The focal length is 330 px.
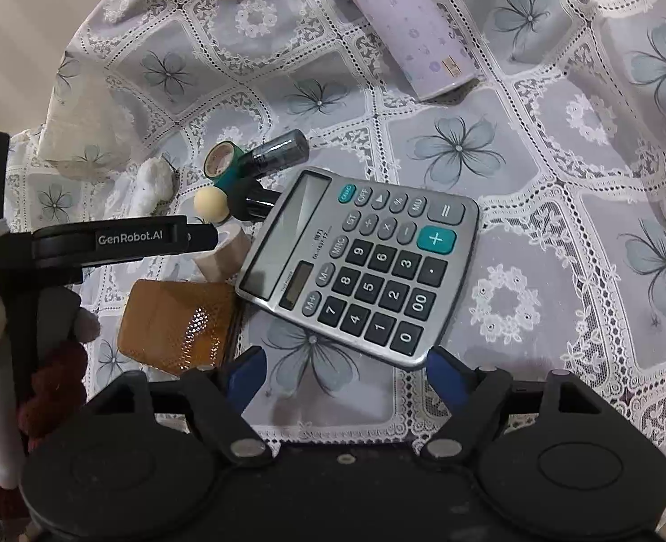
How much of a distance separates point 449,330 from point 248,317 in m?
0.142

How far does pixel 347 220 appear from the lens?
229 mm

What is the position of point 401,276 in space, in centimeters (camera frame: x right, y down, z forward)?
(4.0, 0.3, 19.6)

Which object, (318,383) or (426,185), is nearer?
(318,383)

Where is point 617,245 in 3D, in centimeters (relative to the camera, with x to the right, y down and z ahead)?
(16.2, -1.4, 14.1)

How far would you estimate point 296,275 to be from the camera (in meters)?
0.227

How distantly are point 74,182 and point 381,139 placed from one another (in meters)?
0.495

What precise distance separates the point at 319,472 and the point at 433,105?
29.2cm

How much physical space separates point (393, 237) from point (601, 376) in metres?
0.150

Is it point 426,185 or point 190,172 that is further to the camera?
point 190,172

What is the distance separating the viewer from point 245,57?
0.283 m

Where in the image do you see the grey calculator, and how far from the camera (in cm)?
[362, 262], 21.0 cm

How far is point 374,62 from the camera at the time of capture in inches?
11.15

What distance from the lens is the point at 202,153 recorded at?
15.25 inches

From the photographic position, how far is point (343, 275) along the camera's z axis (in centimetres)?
21.2

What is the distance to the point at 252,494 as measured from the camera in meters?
0.045

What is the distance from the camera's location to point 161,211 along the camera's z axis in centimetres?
37.4

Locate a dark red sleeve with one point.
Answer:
(48,392)

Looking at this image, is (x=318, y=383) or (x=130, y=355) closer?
(x=318, y=383)
